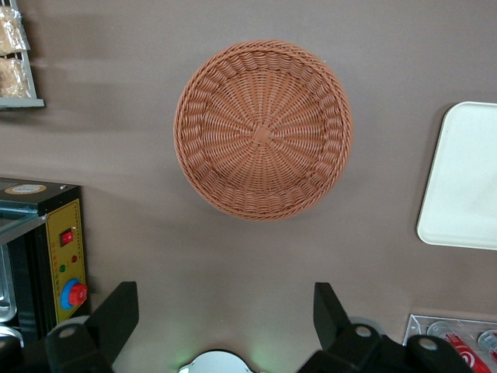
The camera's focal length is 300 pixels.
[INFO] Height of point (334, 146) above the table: 0.043 m
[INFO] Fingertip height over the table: 0.412 m
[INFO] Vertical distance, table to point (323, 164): 0.033 m
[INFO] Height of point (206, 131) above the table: 0.015 m
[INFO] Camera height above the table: 0.554 m
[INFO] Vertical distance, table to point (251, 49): 0.058 m
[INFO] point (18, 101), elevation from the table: 0.060 m
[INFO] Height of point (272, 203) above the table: 0.032 m
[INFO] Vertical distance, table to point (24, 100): 0.050 m
